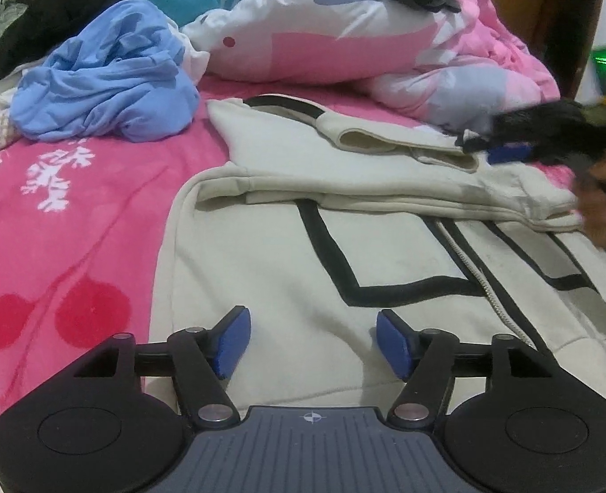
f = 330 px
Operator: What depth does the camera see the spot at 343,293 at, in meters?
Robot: 0.174 m
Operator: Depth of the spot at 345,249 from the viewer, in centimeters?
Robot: 21.3 cm
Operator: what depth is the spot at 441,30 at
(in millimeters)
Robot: 464 mm
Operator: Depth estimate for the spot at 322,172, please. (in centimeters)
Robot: 26.4 cm
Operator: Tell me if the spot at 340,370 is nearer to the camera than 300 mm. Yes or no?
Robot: Yes
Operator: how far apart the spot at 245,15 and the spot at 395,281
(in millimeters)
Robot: 449 mm
